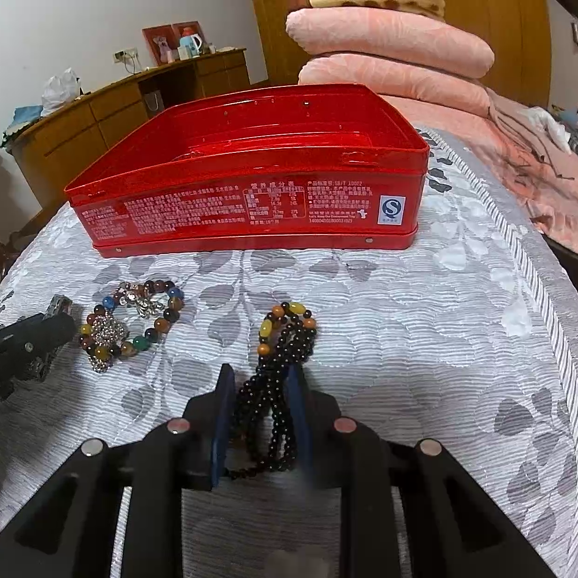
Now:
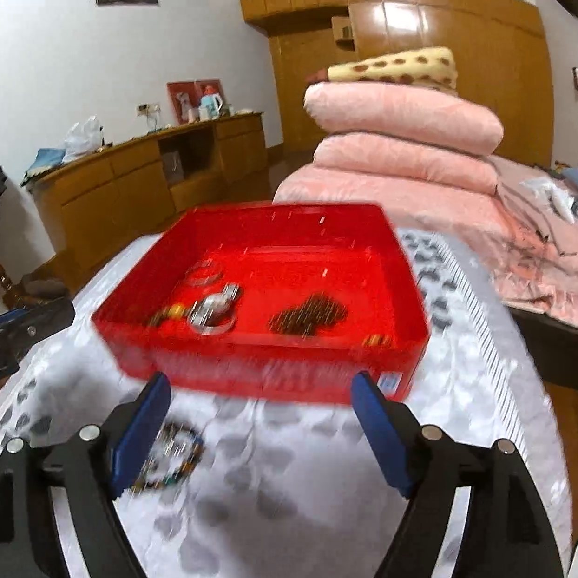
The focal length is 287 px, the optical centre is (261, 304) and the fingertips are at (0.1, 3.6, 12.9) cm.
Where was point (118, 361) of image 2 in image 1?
[92, 238]
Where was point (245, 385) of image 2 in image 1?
[229, 227]
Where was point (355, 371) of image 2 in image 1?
[351, 188]
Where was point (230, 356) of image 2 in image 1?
[210, 184]
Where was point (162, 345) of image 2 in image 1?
[135, 189]
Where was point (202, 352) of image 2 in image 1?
[178, 188]
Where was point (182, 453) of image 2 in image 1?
[158, 312]
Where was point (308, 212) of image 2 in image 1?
[292, 95]
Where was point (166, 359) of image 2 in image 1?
[141, 212]
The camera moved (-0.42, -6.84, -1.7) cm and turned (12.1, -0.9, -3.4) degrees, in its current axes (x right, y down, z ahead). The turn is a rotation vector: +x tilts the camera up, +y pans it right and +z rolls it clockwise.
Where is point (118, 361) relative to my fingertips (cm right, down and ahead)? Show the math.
Match in image 1: (92, 238)
Lens distortion: too large to triangulate
Depth: about 21.6 cm
Right of the camera: about -12.1 cm
Down from the camera: about 4.8 cm
From the fingertips = (right, down, depth) - fingertips = (-12.1, 4.8, 21.6) - (0.1, 3.6, 12.9) = (-12.2, 1.2, 8.7) cm
Between the fingers? no
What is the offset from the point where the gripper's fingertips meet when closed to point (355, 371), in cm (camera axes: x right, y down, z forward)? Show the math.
Match in image 1: (351, 188)
Lens distortion: too large to triangulate
Depth: about 16.1 cm
Right of the camera: about 5.6 cm
Down from the camera: about 4.0 cm
From the fingertips = (right, down, depth) - fingertips = (5.6, 4.0, 16.1) - (0.1, 3.6, 12.9) = (5.5, 0.4, 3.2) cm
Between the fingers? no
